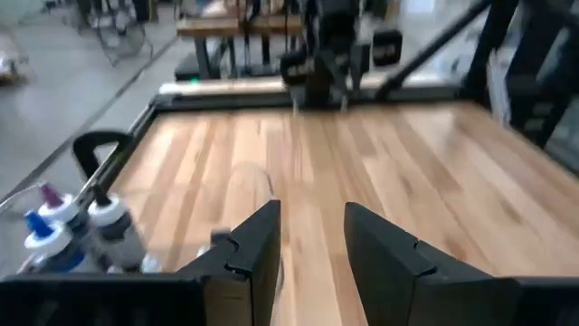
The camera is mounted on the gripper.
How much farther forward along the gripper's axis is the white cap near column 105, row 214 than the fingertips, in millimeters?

146 mm

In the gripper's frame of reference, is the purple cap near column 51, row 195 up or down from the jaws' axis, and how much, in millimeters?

down 60 mm

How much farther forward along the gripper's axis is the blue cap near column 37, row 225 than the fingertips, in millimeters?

110 mm

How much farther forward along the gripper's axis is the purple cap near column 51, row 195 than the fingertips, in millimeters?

143 mm

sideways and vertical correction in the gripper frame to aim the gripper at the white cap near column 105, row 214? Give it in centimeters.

left 18.8 cm; down 8.1 cm

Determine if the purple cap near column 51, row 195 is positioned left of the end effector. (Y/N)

Y

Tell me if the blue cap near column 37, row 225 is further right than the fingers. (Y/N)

N

